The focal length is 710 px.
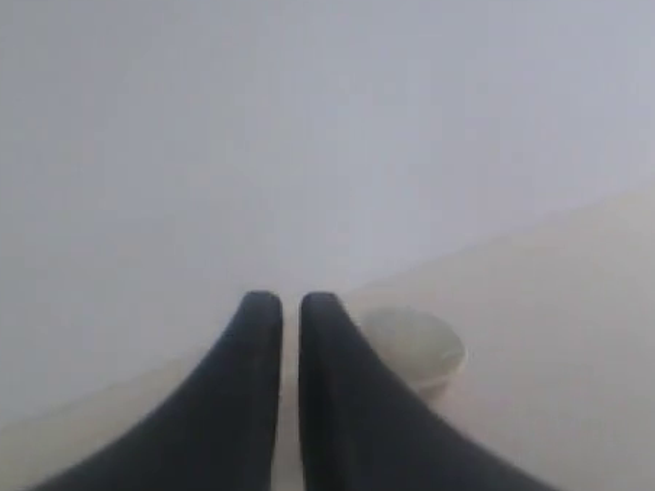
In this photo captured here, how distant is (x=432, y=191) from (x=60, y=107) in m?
0.412

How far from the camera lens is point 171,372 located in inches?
28.27

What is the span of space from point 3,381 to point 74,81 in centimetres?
27.8

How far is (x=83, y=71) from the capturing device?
20.97 inches

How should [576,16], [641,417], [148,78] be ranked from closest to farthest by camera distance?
[148,78]
[641,417]
[576,16]

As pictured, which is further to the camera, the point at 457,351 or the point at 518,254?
the point at 518,254

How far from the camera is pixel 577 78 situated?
821 millimetres

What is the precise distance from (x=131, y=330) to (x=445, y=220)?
1.207 ft

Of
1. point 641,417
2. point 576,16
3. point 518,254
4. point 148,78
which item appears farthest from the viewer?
point 518,254

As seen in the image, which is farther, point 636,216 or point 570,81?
point 636,216

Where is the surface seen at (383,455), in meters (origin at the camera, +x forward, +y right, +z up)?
(0.076, 0.006, -0.021)

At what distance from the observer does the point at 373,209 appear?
756mm

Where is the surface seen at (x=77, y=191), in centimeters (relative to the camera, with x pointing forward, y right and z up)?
(57.8, -20.5, 4.4)

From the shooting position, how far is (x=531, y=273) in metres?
0.859

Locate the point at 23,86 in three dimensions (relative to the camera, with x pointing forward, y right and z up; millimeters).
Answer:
(516, -226, 118)

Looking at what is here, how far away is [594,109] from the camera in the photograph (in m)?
0.860

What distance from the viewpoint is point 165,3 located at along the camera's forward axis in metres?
0.539

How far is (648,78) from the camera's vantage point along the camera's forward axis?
88.4cm

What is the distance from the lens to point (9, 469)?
0.614 meters

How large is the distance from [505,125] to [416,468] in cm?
76.5

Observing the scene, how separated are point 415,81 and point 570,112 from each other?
241 mm

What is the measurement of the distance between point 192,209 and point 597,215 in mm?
597

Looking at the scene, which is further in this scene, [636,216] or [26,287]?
[636,216]
